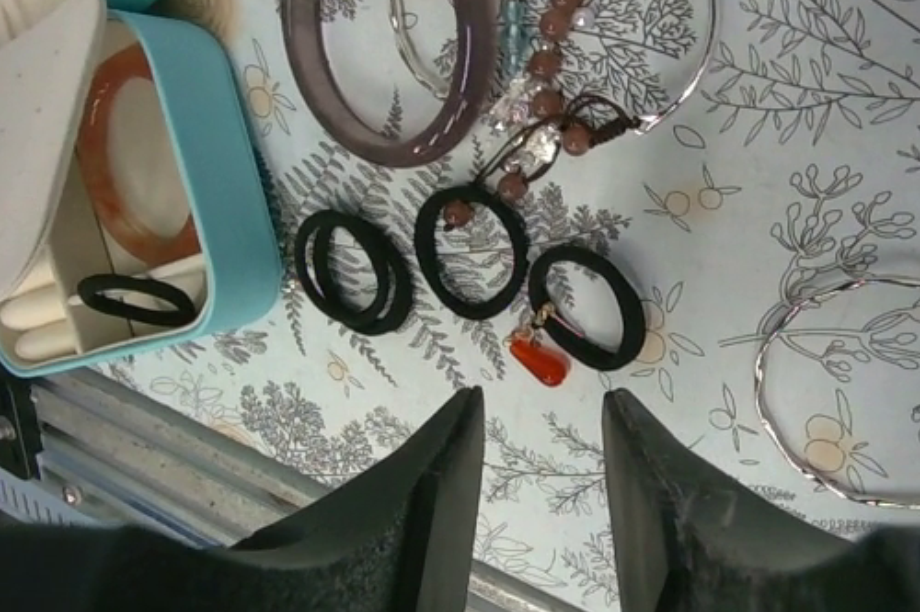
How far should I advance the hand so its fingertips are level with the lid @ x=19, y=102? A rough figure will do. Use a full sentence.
Along the gripper's pointing direction, the lid @ x=19, y=102 lies ahead of the fingertips by 114 millimetres.
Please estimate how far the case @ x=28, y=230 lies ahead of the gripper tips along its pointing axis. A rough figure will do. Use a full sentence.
The forward offset of the case @ x=28, y=230 from the gripper's fingertips along the gripper's axis is 59 millimetres.
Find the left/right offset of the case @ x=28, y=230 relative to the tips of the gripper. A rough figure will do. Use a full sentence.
Compared with the fingertips, the case @ x=28, y=230 sits off to the side by 140 millimetres left.
